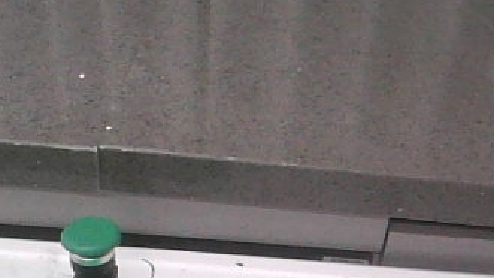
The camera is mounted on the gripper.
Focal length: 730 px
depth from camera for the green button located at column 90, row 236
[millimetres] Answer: I'd say 484 mm.
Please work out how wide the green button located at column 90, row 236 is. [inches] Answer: The green button located at column 90, row 236: about 1.5 in.
